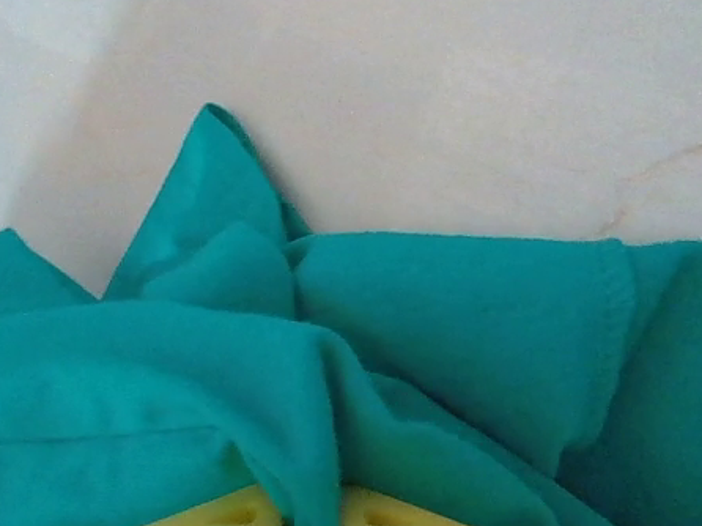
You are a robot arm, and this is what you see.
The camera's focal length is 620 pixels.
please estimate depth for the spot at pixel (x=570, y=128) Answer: ~14.1cm
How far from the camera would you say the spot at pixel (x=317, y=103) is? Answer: ~18.3cm
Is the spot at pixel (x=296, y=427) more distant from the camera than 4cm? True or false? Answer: true
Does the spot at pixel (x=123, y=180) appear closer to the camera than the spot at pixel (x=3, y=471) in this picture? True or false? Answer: false
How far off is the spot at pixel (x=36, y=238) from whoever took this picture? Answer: ~27.5cm
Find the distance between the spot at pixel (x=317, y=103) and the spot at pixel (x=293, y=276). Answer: ~5.8cm
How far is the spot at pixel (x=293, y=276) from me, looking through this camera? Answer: ~15.2cm
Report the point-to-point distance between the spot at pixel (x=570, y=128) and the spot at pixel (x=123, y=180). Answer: ~16.7cm
